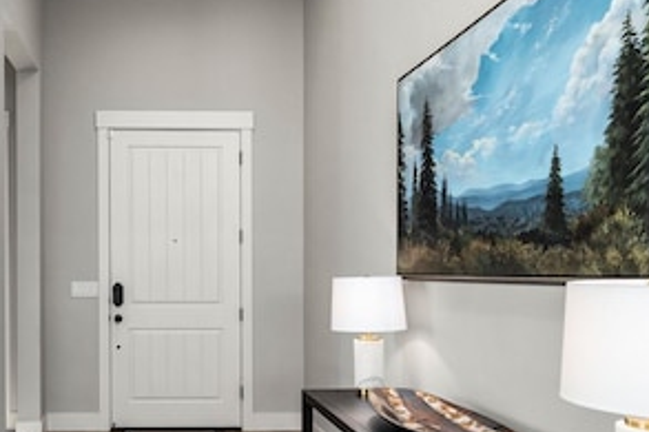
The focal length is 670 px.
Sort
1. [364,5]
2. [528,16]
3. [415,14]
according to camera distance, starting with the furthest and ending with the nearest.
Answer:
[364,5] → [415,14] → [528,16]

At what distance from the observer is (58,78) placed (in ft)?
14.7

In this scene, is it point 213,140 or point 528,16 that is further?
point 213,140

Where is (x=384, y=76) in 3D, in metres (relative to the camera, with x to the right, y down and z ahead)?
(0.24, -0.62, 3.28)

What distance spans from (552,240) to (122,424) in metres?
3.47

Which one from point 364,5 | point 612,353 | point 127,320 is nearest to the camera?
point 612,353

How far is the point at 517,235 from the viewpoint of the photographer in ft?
6.90

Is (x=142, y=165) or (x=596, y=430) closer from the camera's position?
(x=596, y=430)

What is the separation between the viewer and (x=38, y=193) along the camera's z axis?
4.32 m

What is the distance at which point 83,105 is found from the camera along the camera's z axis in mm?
4512

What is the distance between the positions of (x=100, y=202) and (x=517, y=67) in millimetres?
3155

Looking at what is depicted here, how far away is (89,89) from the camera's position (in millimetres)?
4531

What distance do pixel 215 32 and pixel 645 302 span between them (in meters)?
4.06

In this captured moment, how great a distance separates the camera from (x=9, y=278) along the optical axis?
451 centimetres

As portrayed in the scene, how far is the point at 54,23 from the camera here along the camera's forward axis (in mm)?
4516

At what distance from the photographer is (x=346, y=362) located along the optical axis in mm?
3698

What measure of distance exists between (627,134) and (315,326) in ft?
9.60

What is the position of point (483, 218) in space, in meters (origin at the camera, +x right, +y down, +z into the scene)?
(0.48, 0.02, 2.29)

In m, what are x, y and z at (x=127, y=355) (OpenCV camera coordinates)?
(-1.38, 0.98, 4.48)

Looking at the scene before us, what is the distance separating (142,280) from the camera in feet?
14.9

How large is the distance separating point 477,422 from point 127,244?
10.1 ft

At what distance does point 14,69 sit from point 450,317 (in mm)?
3488
